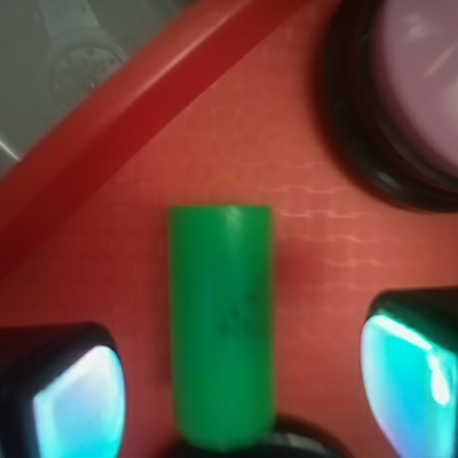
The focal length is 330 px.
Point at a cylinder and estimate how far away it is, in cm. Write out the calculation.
Pixel: (220, 245)
Endpoints: (171, 329), (271, 328)
Apparent size = sqrt((271 - 171)^2 + (329 - 328)^2) = 100 px
True size: about 2.5 cm
Distance = focal length * true size / apparent size = 330 * 2.5 / 100 = 8.2 cm
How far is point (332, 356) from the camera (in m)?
0.106
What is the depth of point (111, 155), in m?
0.090
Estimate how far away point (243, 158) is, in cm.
10.2
